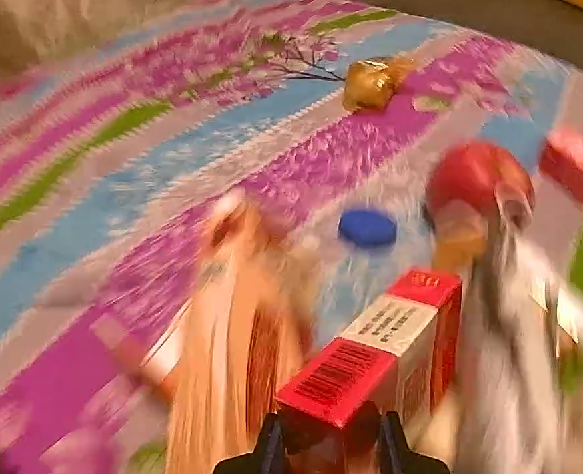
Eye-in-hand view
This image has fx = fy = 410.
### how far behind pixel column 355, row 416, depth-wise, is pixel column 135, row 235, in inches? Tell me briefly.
About 8 inches.

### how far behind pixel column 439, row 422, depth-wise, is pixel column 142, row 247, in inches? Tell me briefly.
About 5 inches.

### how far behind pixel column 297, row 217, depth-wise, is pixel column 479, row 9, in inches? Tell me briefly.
About 21 inches.

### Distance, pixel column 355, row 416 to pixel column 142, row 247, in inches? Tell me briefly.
9 inches

